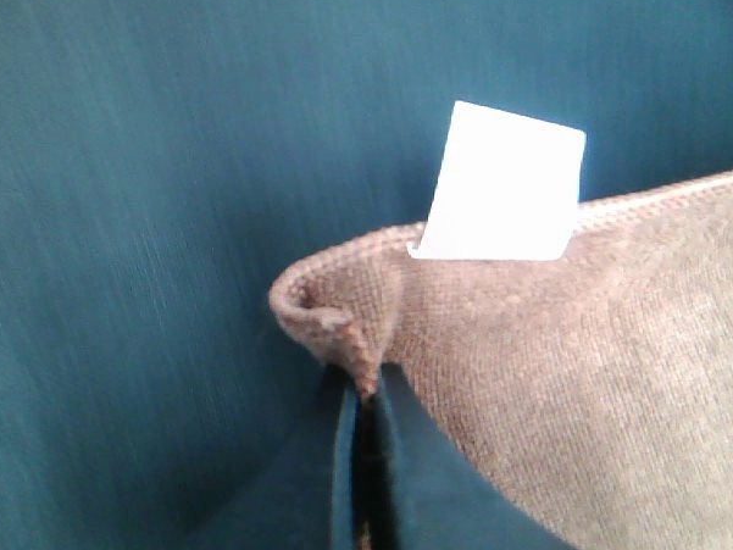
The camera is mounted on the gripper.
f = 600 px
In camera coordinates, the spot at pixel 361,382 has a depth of 10.8cm.
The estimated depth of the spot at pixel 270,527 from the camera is 6.7cm.
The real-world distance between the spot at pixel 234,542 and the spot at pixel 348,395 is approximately 4.0cm.
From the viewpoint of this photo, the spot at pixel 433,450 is 8.6cm away.
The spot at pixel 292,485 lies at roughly 7.7cm from the camera.
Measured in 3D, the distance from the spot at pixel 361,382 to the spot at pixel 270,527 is 4.3cm.
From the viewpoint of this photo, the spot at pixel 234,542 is 6.4cm away.
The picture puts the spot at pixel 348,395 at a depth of 10.2cm.
